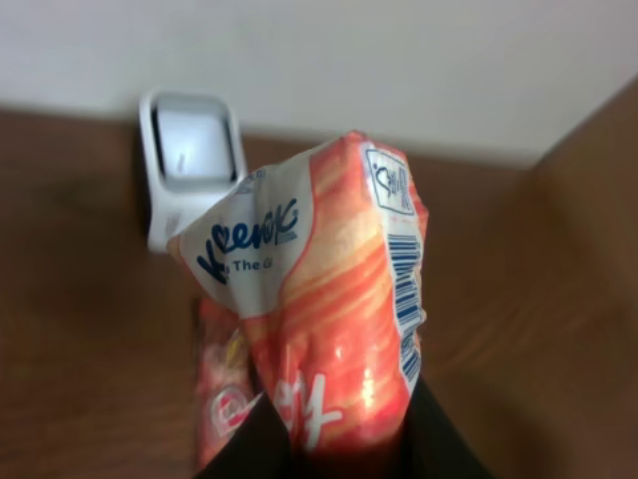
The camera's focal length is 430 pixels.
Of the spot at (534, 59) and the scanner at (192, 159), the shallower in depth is the scanner at (192, 159).
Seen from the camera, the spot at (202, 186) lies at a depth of 38.8cm.
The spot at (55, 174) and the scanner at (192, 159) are 12.6cm apart.
